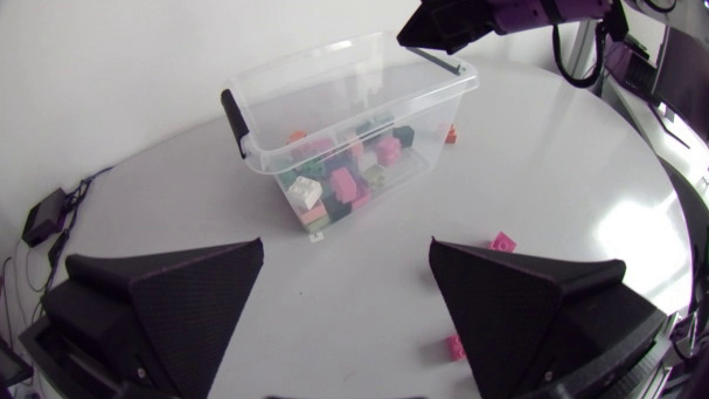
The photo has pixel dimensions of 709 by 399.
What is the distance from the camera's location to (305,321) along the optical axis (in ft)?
0.945

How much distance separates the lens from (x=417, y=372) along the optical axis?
0.245 m

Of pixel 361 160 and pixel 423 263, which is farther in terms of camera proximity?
pixel 423 263

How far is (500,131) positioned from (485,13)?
0.370m

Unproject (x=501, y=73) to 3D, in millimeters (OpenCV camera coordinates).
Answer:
(433, -355, 620)

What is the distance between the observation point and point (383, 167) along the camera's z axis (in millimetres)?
326

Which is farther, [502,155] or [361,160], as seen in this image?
[502,155]

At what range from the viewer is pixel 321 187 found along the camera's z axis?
282 mm

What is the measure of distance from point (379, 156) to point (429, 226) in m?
0.130

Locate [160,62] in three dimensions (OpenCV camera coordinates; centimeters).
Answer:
(-40.4, -27.6, 38.6)

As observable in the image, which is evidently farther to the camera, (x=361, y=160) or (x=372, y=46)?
(x=372, y=46)

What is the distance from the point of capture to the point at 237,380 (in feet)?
0.786

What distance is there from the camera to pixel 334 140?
21.5cm

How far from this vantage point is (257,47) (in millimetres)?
467

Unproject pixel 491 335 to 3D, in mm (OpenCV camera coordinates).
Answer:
(43, 43, 67)

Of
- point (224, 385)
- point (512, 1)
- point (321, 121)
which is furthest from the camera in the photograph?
point (321, 121)

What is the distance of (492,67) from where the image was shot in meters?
0.640

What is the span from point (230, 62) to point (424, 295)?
0.561m

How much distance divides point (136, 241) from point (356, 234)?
39.2 cm

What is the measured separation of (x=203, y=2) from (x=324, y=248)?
1.650ft

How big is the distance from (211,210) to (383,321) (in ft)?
1.017

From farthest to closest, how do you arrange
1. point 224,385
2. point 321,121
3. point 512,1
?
point 321,121 > point 224,385 > point 512,1

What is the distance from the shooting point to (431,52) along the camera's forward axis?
0.326m
